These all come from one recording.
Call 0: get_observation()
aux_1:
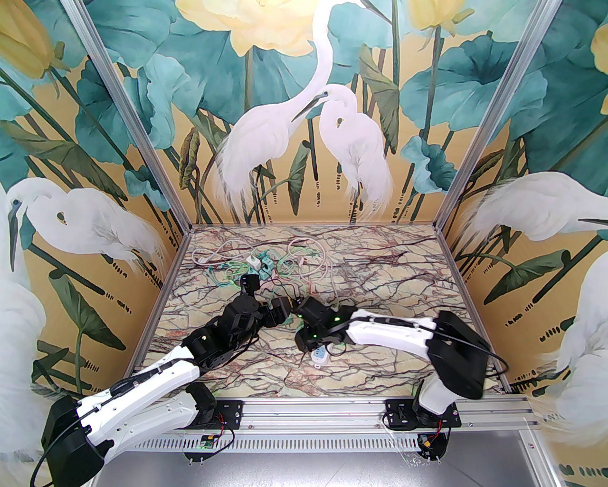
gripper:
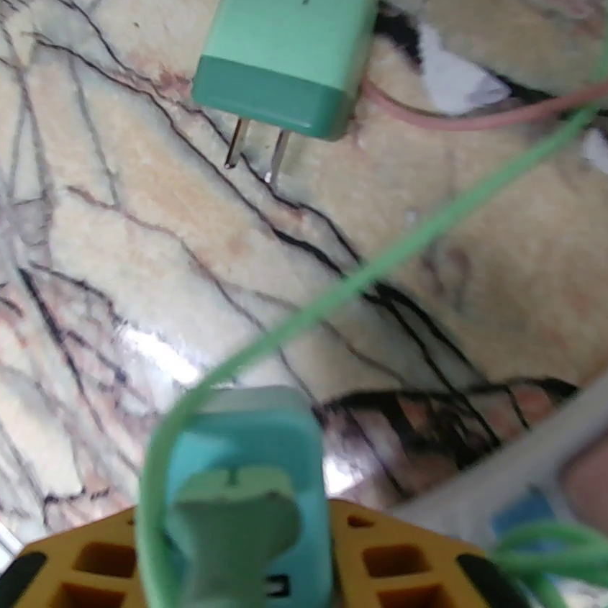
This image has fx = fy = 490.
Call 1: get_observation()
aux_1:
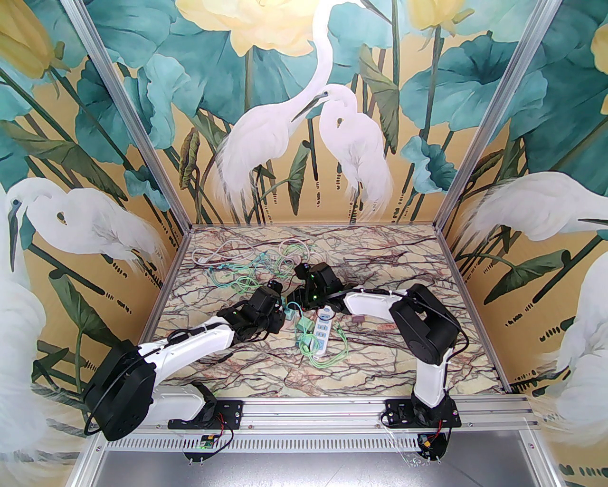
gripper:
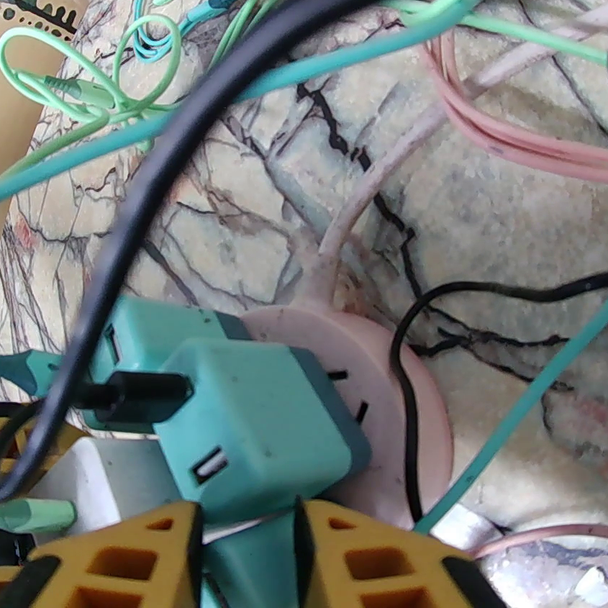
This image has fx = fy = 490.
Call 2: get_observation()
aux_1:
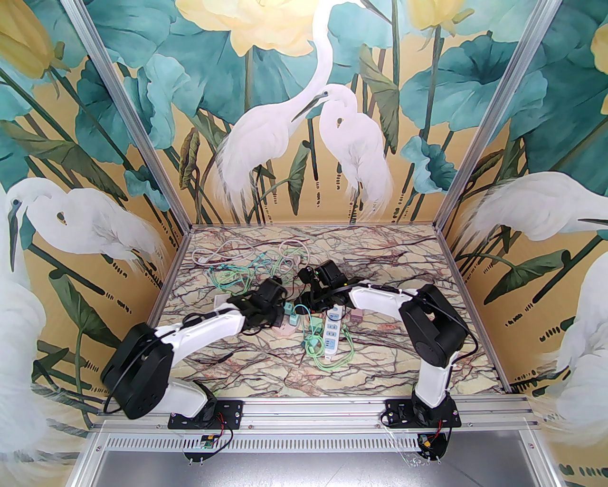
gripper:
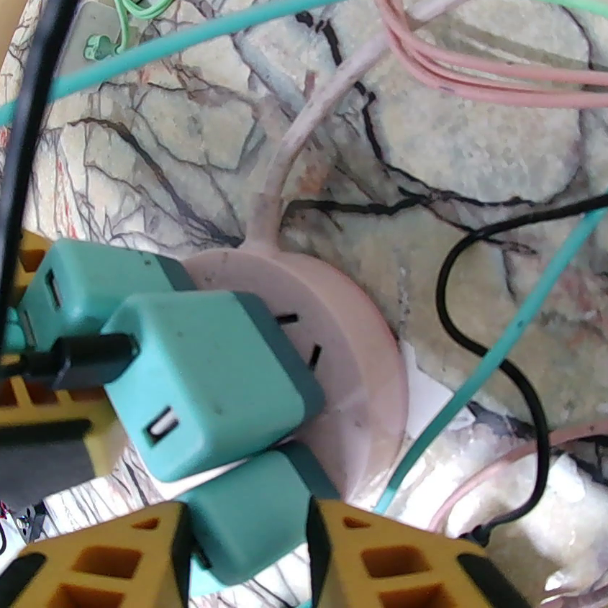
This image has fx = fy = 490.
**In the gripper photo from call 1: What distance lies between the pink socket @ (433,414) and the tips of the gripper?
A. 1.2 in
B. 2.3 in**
B. 2.3 in

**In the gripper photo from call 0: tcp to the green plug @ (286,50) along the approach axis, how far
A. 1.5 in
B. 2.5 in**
B. 2.5 in

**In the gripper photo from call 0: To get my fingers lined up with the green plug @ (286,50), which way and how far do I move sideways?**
0.2 in right

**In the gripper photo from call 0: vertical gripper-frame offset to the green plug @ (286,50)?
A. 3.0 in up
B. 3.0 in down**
A. 3.0 in up

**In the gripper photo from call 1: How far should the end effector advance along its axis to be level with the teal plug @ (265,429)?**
0.4 in

